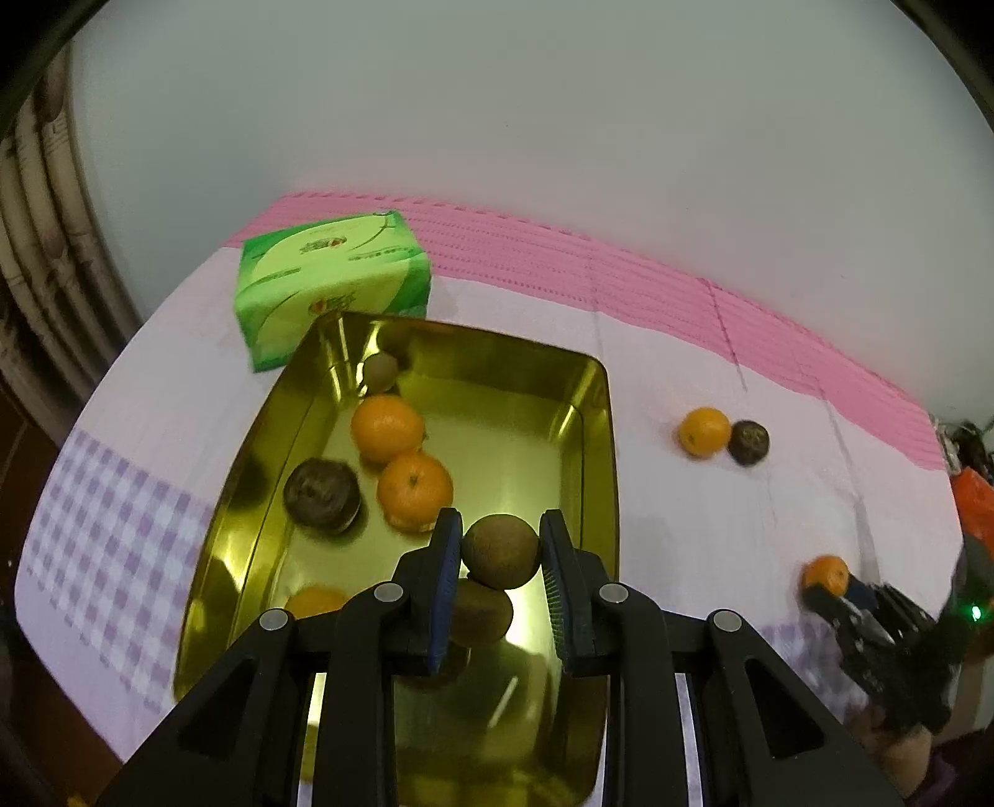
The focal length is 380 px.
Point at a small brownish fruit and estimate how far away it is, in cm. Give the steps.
Location: (380, 371)
Endpoints: (362, 376), (399, 369)
Apparent size = sqrt((399 - 362)^2 + (376 - 369)^2) = 38 px
Real size: about 2.4 cm
Distance from the camera = focal length * real size / apparent size = 380 * 2.4 / 38 = 24.0 cm
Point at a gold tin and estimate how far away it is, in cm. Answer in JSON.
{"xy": [596, 435], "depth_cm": 21.1}
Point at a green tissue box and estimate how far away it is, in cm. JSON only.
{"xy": [332, 280], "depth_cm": 21.2}
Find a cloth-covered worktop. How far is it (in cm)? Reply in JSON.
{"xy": [714, 527], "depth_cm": 22.1}
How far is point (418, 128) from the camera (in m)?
0.330
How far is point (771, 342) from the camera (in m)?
0.370
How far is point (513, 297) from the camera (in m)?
0.319
